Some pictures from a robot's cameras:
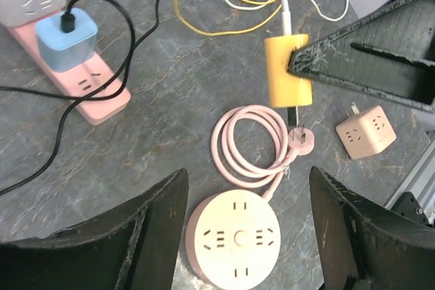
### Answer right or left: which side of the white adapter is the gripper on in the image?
left

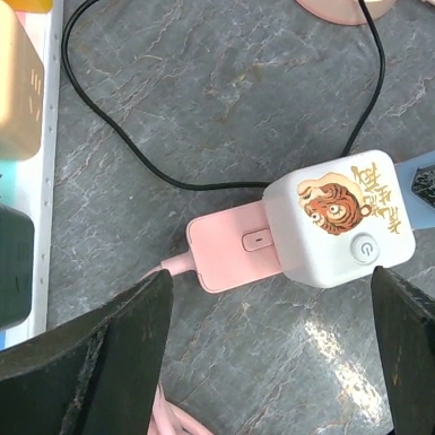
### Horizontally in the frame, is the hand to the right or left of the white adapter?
left

